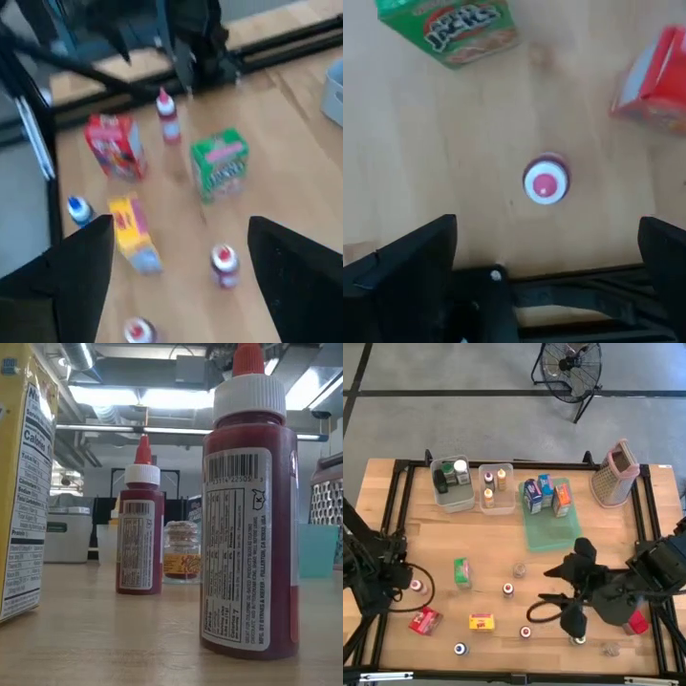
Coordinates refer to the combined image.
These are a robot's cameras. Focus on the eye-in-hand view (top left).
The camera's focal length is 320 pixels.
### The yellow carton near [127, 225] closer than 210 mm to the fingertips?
nope

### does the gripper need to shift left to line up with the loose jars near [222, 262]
nope

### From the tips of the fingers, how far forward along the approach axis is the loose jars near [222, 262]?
around 22.8 cm

